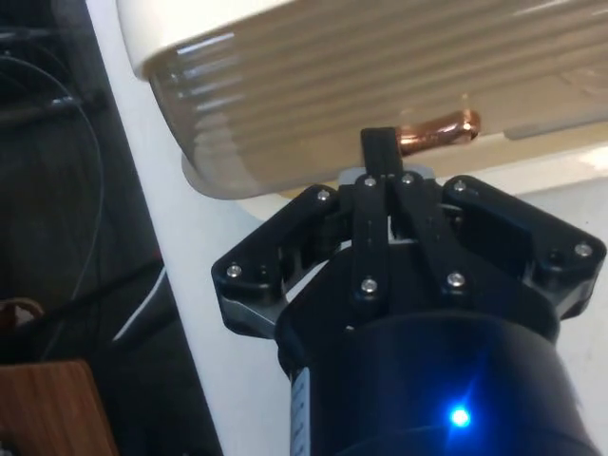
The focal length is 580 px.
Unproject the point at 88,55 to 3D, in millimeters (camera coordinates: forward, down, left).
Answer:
(1480, -464, 551)

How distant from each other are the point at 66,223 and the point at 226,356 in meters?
1.22

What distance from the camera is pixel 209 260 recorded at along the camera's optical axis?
24.13 inches

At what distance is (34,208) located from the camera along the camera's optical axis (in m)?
1.71

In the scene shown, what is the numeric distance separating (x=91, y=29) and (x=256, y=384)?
1.17 metres

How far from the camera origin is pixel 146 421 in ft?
5.86

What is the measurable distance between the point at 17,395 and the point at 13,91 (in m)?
0.94

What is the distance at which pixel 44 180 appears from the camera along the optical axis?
1670 millimetres

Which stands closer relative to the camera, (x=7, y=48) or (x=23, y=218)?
(x=7, y=48)

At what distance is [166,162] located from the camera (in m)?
0.60

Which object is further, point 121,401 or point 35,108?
point 121,401

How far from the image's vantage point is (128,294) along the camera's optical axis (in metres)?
1.54

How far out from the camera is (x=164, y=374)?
171.3cm

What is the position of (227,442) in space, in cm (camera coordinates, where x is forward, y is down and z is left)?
(67.1, 23.6, 9.0)

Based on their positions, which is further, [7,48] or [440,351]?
[7,48]

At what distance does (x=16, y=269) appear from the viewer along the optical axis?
180.3 centimetres

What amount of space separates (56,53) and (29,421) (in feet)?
3.26

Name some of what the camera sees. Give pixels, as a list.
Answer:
- handle [440,131]
